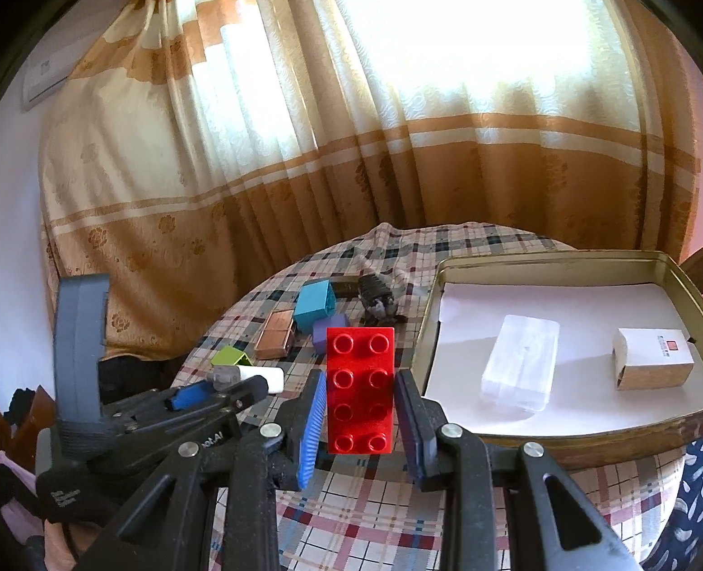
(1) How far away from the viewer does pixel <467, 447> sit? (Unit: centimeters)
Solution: I'd say 6.3 centimeters.
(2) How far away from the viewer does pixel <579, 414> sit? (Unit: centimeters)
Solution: I'd say 12.9 centimeters.
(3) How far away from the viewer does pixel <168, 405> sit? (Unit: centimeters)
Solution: I'd say 15.5 centimeters.
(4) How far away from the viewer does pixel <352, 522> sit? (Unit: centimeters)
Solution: I'd say 13.0 centimeters.
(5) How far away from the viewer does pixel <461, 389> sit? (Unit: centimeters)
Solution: I'd say 19.0 centimeters.
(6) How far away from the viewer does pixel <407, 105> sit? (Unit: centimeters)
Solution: I'd say 50.2 centimeters.
